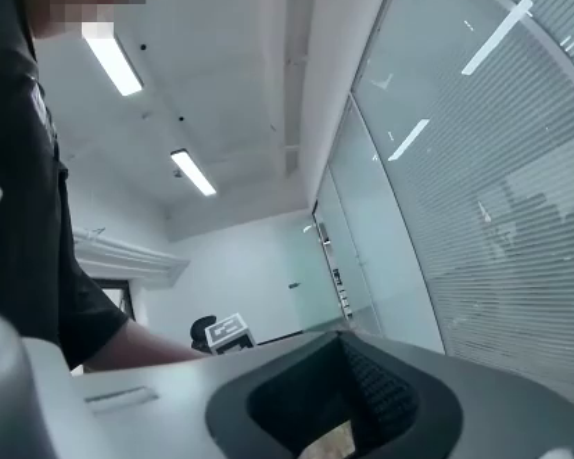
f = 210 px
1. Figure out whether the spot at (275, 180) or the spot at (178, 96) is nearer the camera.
spot at (178, 96)
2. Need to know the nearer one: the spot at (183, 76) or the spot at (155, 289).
spot at (183, 76)
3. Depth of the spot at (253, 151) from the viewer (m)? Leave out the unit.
3.75
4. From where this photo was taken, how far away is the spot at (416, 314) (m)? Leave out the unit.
1.26
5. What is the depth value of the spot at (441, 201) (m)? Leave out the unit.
0.84
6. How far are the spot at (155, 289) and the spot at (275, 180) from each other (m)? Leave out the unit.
3.22
